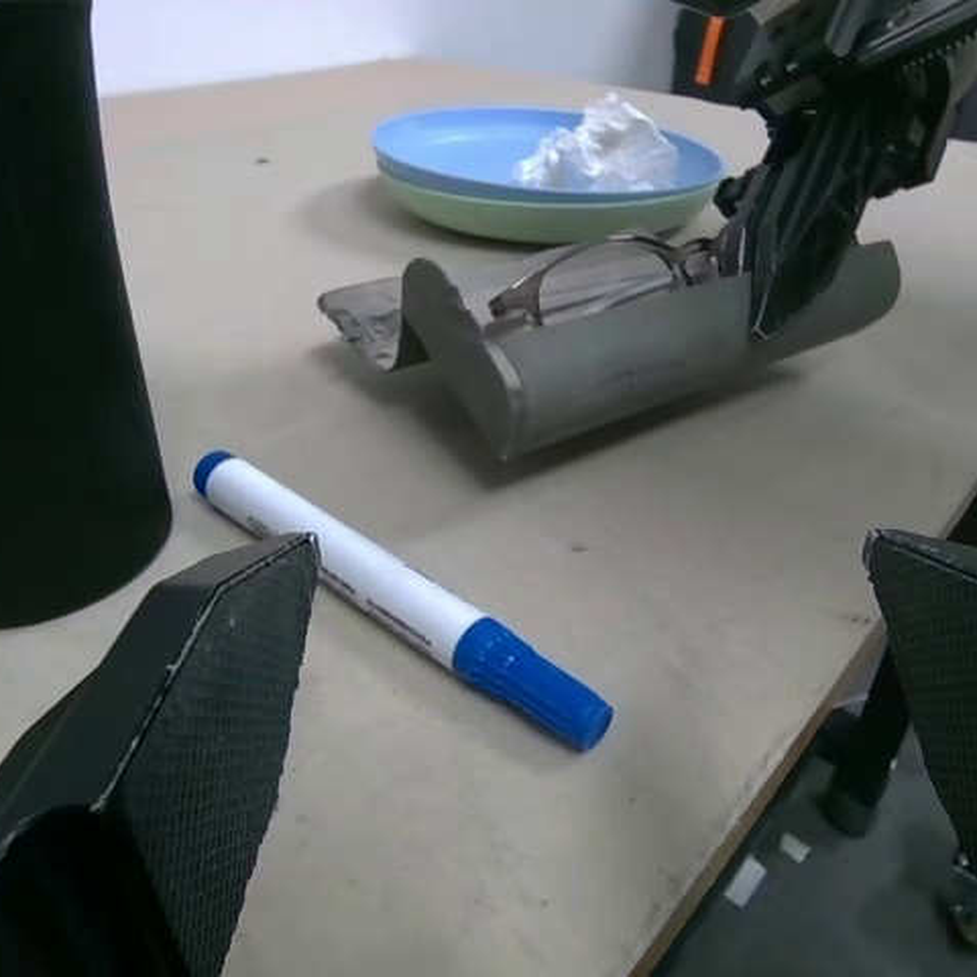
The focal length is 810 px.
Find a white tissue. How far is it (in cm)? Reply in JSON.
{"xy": [599, 149], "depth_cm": 38.3}
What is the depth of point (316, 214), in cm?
41.0
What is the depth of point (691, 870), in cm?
12.7
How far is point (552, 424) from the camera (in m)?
0.200
